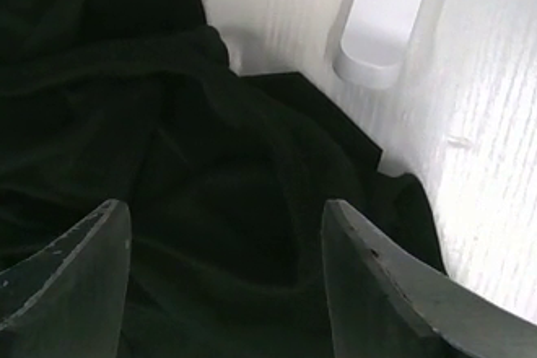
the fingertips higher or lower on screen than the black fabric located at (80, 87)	Lower
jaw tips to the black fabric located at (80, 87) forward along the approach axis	101 millimetres
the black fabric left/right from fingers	Left by 62 millimetres
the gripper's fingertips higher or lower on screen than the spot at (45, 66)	Lower
